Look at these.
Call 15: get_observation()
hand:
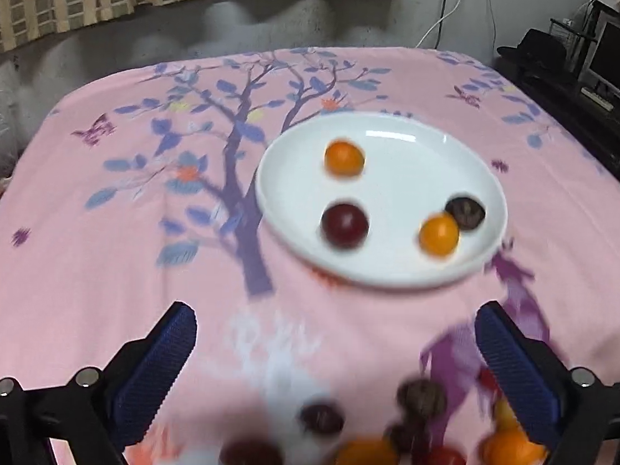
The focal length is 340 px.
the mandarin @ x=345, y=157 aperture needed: 42 mm.
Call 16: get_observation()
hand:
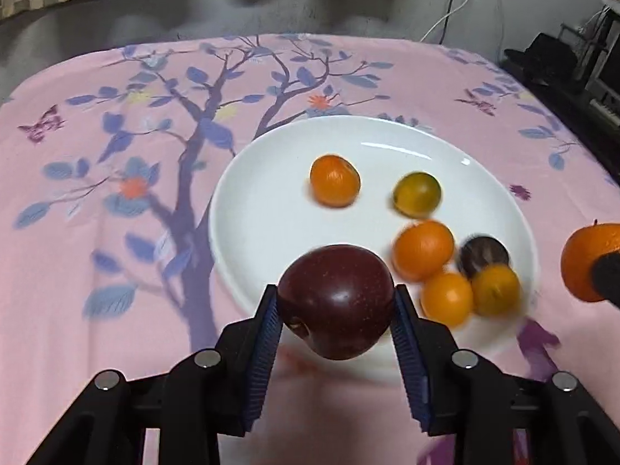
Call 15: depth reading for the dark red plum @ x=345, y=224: 279 mm.
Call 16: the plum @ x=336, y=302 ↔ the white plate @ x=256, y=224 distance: 166 mm.
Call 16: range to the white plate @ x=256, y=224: 251 mm.
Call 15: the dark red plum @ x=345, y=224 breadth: 40 mm.
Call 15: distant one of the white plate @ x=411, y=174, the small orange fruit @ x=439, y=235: The white plate.
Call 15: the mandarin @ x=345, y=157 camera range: 350 mm.
